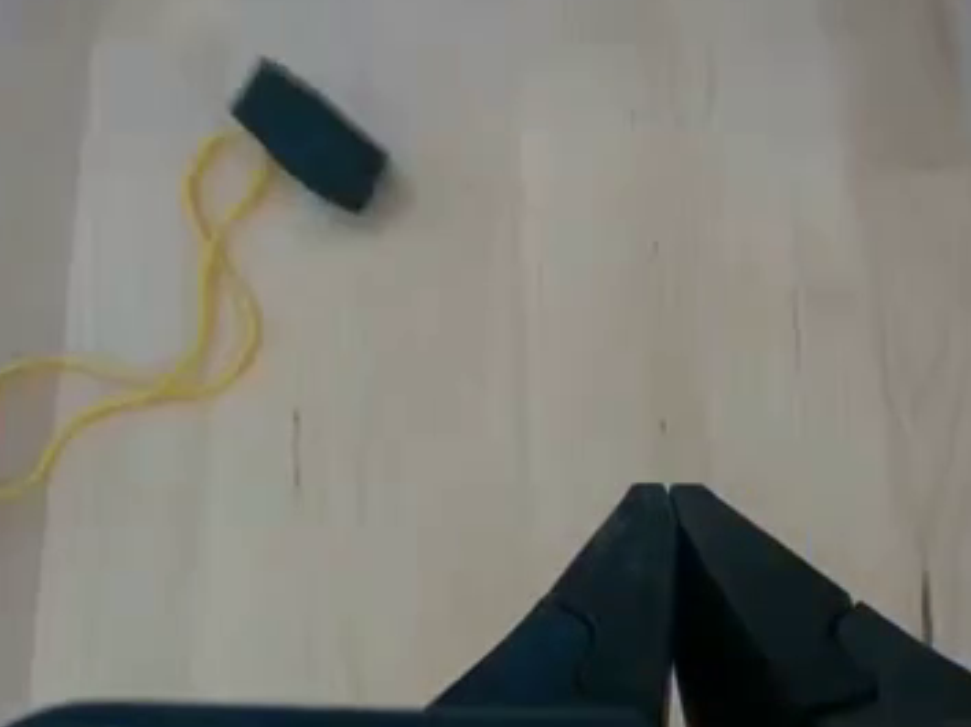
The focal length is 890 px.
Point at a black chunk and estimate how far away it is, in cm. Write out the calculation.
Pixel: (308, 138)
Endpoints: (283, 170), (337, 107)
Span in the image = √((337 − 283)² + (170 − 107)²) = 83 px
Real span ≈ 2.4 cm
Depth = focal length × real span / span in the image = 890 × 2.4 / 83 = 25.7 cm
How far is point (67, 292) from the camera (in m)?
0.27
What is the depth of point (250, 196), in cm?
26.9
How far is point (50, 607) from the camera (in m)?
0.24
